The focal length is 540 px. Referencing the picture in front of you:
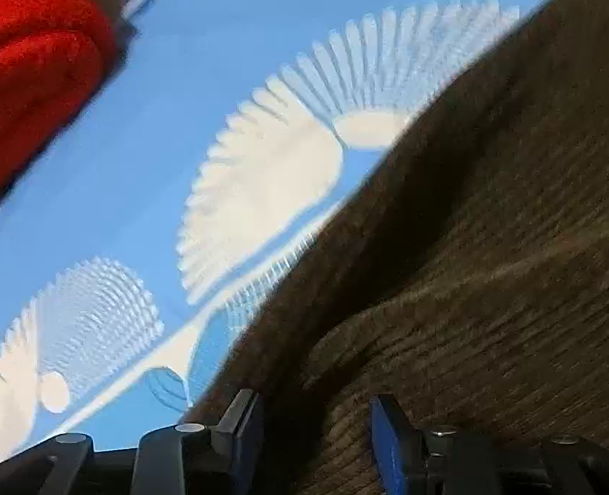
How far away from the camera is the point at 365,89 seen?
348 mm

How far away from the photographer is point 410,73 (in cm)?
33.0

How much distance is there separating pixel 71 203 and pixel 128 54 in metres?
0.257

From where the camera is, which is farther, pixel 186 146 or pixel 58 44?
pixel 58 44

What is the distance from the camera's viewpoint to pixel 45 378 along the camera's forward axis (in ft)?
1.363

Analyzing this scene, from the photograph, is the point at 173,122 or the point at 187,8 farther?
the point at 187,8

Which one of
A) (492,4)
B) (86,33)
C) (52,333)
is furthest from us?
(86,33)

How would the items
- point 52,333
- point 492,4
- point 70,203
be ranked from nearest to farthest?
point 492,4 < point 52,333 < point 70,203

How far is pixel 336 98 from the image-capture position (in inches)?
14.27

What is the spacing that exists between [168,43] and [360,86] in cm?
35.9

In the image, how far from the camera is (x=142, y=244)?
41.9 cm

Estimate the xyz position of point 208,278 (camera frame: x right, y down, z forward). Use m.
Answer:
(-0.062, 0.020, 0.348)

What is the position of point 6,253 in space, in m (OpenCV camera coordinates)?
(-0.374, 0.003, 0.609)

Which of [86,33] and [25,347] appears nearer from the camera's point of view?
[25,347]

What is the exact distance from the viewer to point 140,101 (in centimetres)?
57.1

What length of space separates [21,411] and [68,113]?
43.6cm

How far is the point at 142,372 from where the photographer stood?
0.344 m

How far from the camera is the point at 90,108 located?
0.672 metres

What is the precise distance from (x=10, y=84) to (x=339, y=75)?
1.607 ft

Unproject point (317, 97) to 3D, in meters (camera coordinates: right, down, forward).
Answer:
(0.009, -0.106, 0.376)

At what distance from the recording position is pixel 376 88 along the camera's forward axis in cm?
34.3

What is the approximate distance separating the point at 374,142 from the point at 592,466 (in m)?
0.263

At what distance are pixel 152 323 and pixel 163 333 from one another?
1.8 cm
